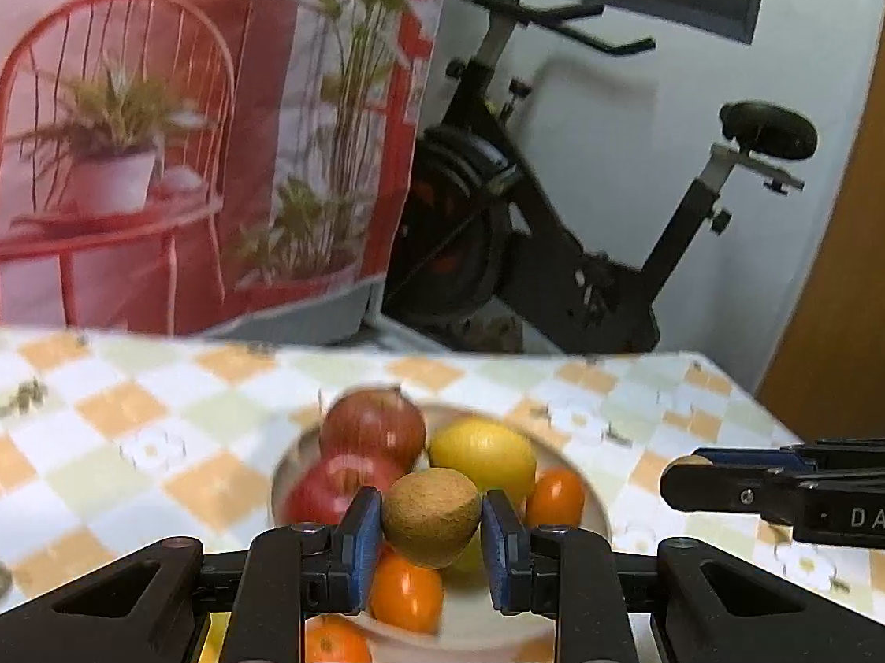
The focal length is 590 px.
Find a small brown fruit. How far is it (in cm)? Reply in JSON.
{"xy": [429, 507], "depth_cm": 14.5}
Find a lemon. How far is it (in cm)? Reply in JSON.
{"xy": [485, 450], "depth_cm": 32.4}
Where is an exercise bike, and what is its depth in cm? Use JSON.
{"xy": [459, 251], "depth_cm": 138.7}
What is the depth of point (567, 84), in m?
1.381
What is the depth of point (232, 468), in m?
0.349
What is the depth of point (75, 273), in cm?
75.0
